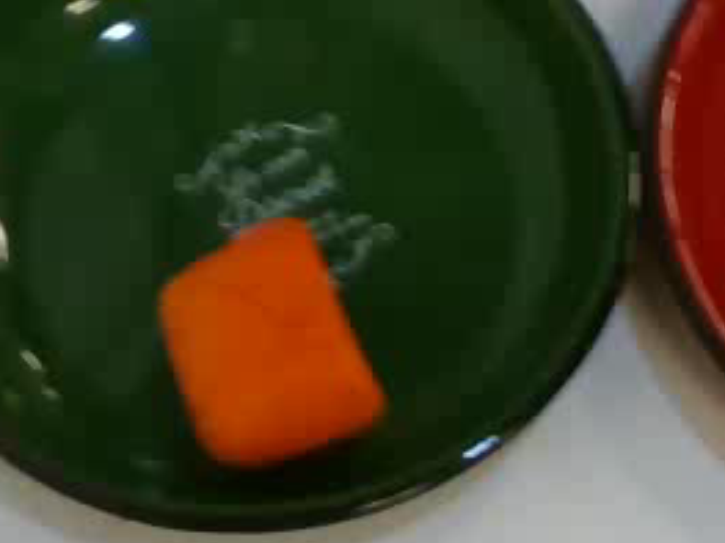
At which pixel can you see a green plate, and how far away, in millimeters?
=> (x=20, y=323), 498 millimeters
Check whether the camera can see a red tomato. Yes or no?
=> no
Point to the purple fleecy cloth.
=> This image doesn't seem to have a purple fleecy cloth in it.
